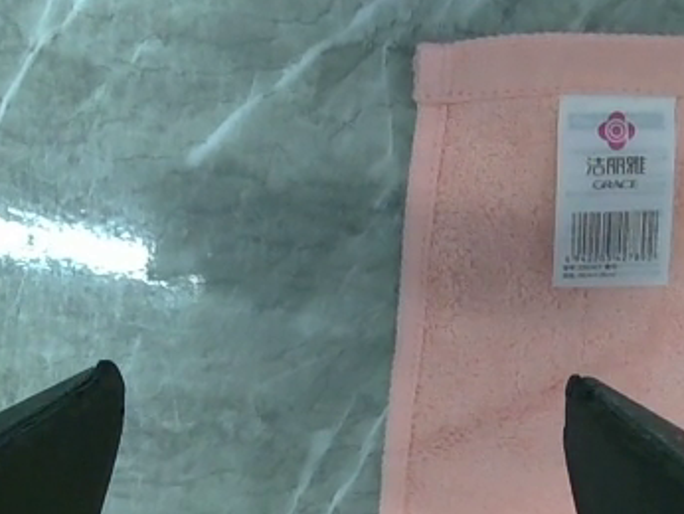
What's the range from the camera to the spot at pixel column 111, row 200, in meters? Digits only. 0.199
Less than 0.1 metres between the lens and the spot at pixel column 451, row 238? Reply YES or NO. NO
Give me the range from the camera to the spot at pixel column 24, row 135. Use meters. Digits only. 0.193
